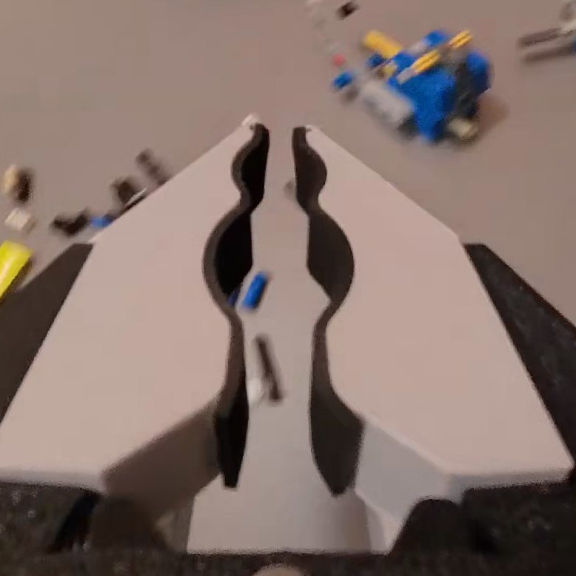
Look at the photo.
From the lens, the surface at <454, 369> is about 7.9 centimetres away.
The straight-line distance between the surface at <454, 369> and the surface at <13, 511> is 5.2 centimetres.
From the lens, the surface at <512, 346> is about 8.2 centimetres away.
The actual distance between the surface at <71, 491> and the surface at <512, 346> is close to 5.6 centimetres.
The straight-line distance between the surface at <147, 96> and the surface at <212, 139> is 4.3 centimetres.
